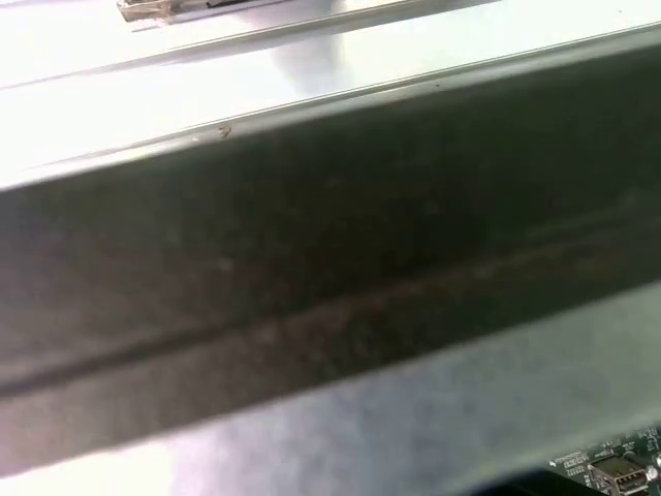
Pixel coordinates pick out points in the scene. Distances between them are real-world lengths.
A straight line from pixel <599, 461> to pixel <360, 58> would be 21.6 cm long.
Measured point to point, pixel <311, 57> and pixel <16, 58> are 13.9 cm apart.
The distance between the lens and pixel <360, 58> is 20.6 cm.
